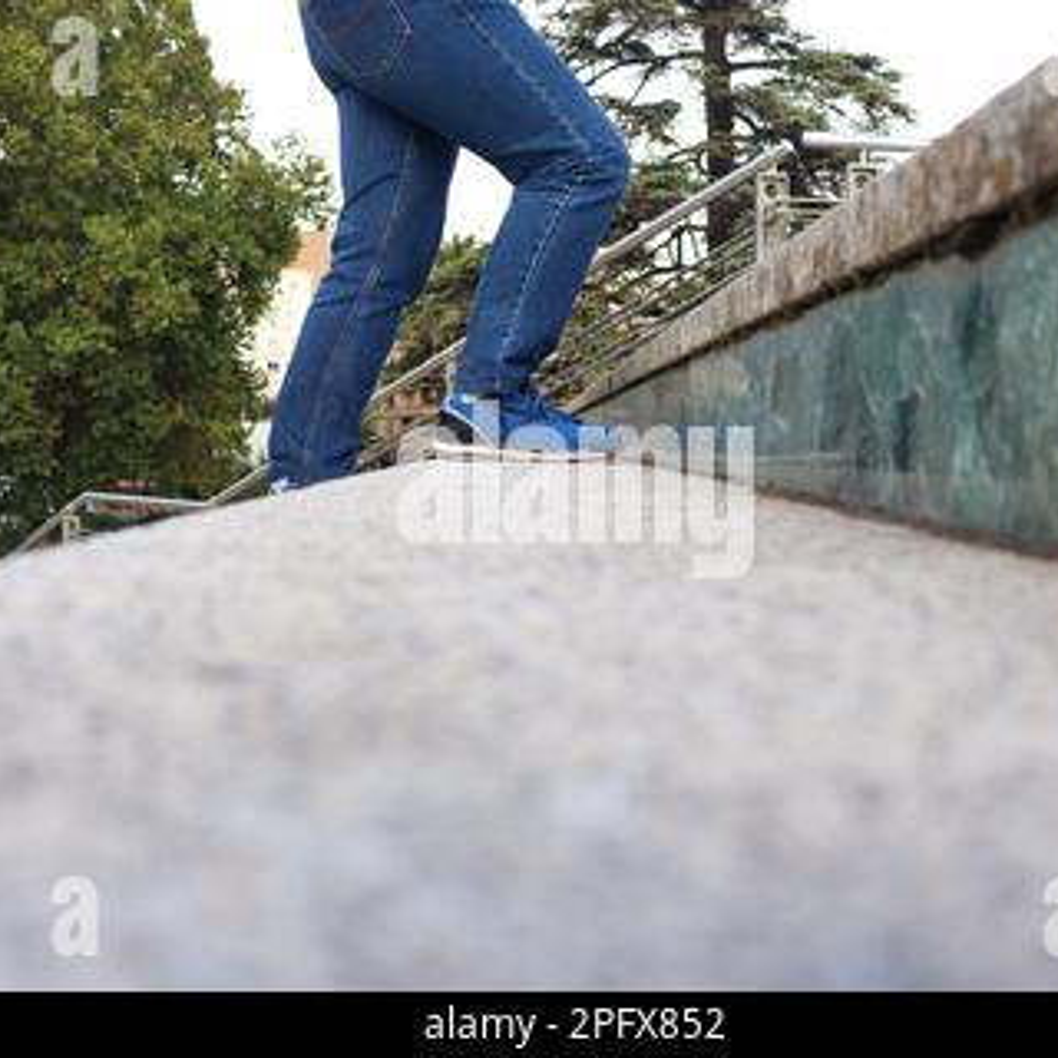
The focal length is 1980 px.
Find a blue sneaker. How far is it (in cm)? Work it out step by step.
Pixel: (520, 431)
Edges: (441, 421), (616, 441)
Apparent size = √((616 − 441)² + (441 − 421)²) = 176 px
Real size ≈ 23.9 cm
Depth = focal length × real size ÷ apparent size = 1980 × 23.9 ÷ 176 = 268.9 cm
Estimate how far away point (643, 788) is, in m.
1.36
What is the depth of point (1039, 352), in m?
1.72
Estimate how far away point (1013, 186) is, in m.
1.74
